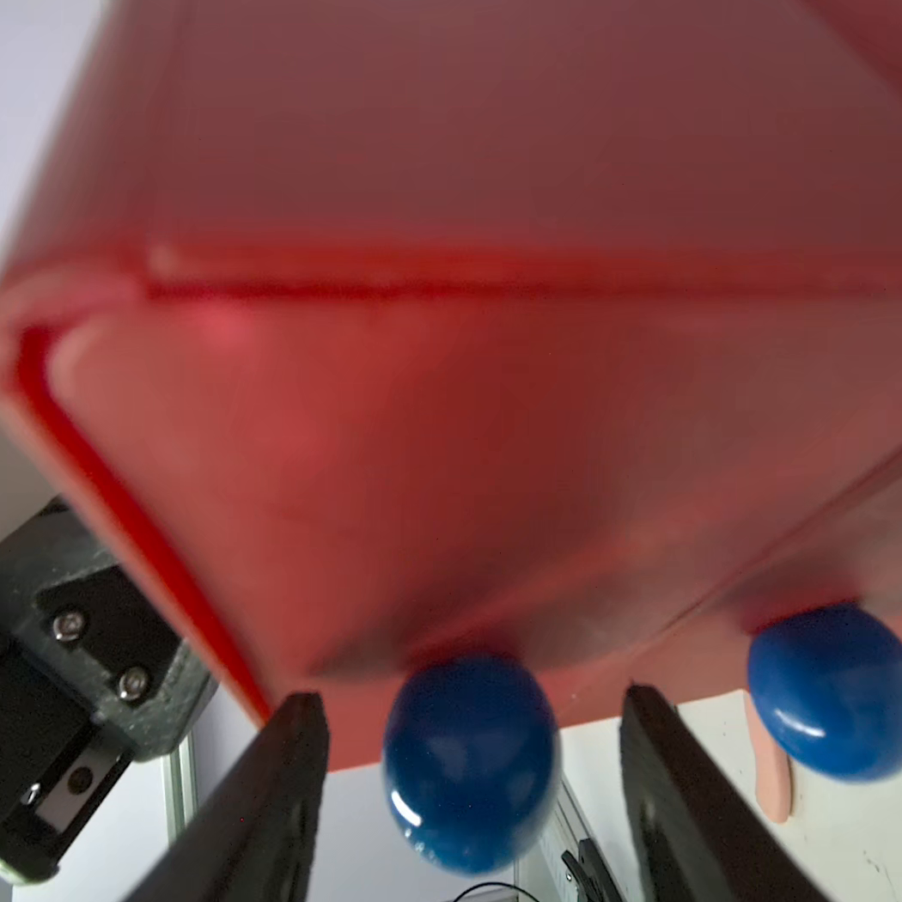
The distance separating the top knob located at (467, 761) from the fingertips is 0.7 centimetres.
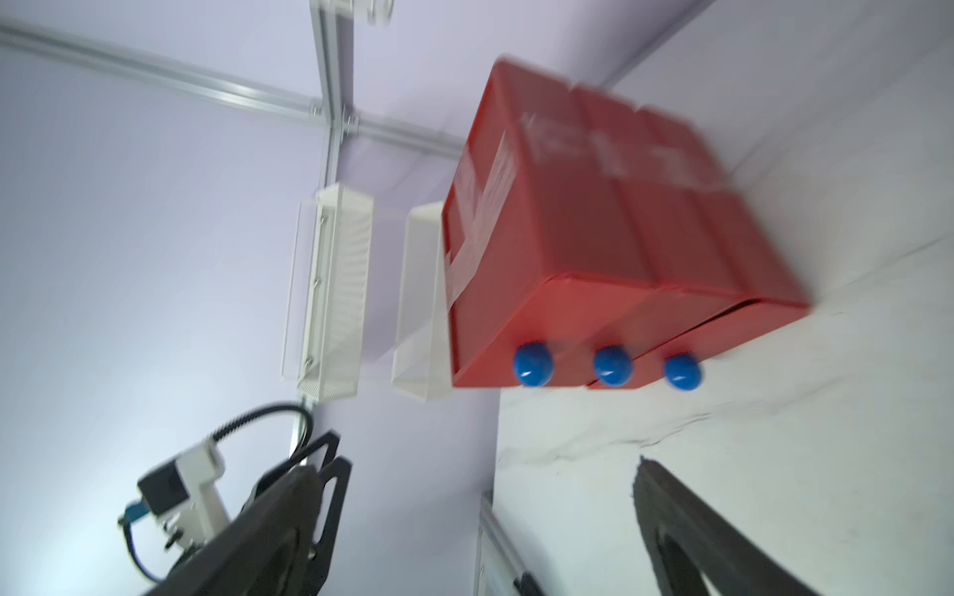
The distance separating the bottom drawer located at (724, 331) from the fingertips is 26.0 centimetres.
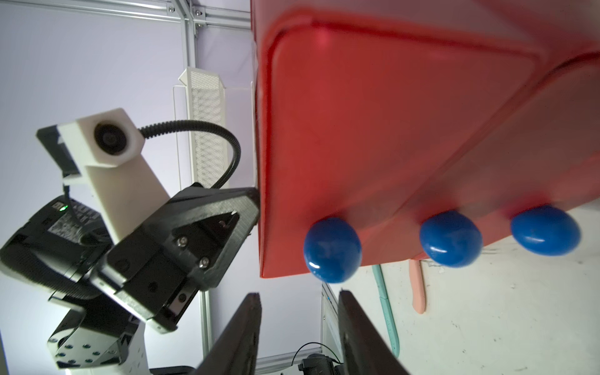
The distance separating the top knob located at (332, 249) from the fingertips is 2.8 centimetres.
